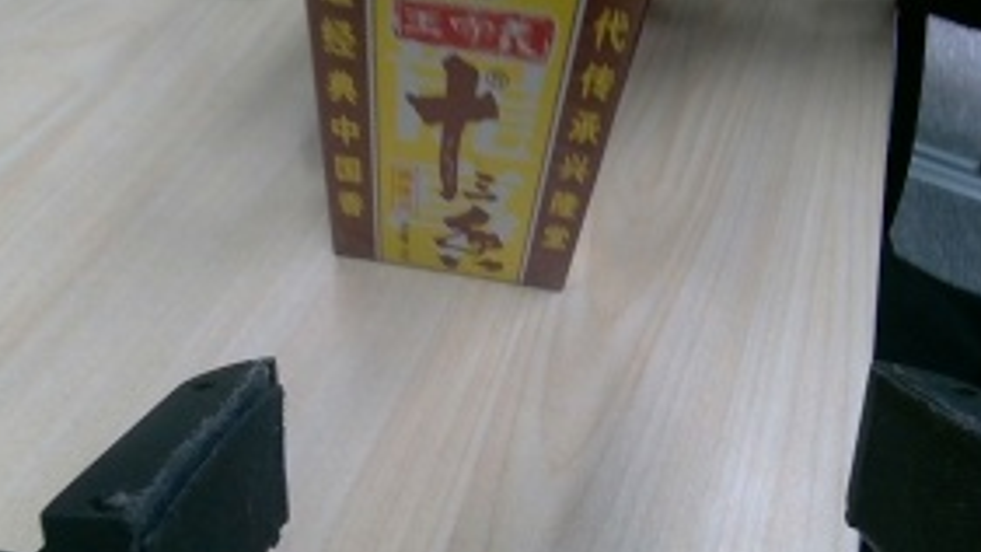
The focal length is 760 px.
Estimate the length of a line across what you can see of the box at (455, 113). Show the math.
Physical span ≈ 5.9 cm
Endpoints: (319, 113), (612, 113)
Span in the image = 612 - 319 = 293 px
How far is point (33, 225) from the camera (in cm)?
18.5
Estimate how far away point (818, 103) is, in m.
0.25
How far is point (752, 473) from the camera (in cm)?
17.3
